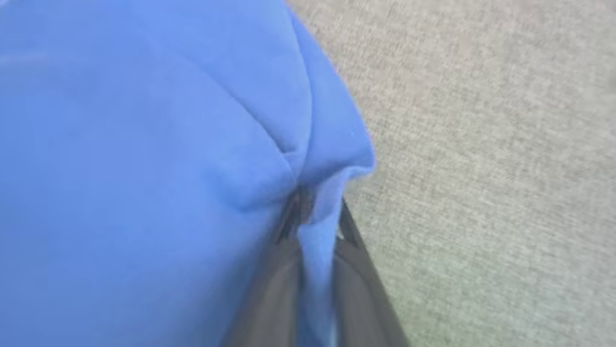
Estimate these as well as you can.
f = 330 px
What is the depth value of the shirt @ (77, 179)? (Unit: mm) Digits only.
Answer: 106
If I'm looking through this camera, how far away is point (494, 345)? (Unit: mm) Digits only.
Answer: 97
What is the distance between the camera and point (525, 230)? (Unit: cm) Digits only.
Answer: 10.3
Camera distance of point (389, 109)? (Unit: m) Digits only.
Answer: 0.111
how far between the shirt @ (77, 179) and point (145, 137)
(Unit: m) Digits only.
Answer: 0.026
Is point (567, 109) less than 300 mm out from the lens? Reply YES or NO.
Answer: YES.
